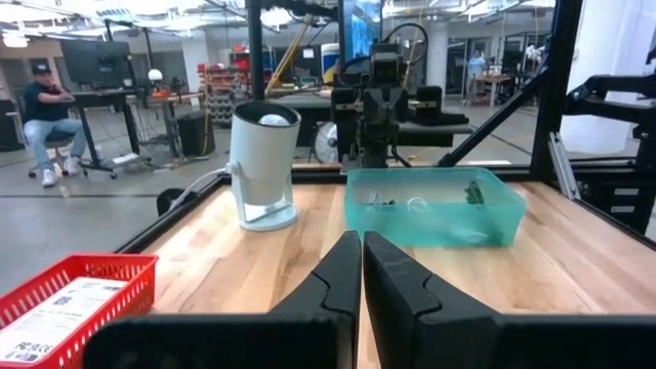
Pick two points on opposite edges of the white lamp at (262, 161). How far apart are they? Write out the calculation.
True span ~ 26.5 cm
Edge pixels: (260, 231), (264, 102)
Span in the image = sqrt((264 - 260)**2 + (231 - 102)**2) = 129 px
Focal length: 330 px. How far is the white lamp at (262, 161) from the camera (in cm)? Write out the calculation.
Depth = focal length * true span / span in the image = 330 * 26.5 / 129 = 67.8 cm
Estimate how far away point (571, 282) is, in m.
0.492
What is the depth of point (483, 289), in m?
0.487
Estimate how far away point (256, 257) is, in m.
0.601
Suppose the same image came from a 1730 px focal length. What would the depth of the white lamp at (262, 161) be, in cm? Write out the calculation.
Depth = focal length * true span / span in the image = 1730 * 26.5 / 129 = 355.4 cm
